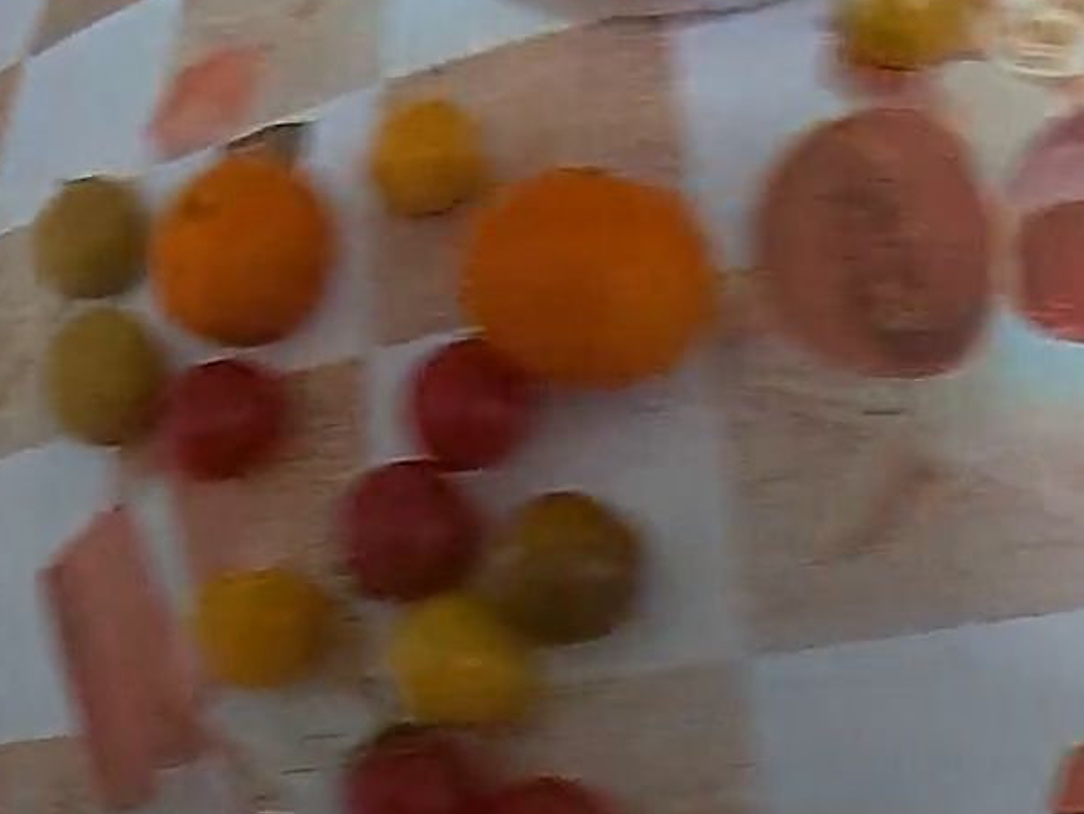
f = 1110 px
Q1. Jaw opening for the yellow fruit located at (451, 661)?
A1. About 22 mm.

Q2. Between the red tomato located at (473, 408) and the yellow fruit located at (451, 661), how far is it?
A2. About 40 mm.

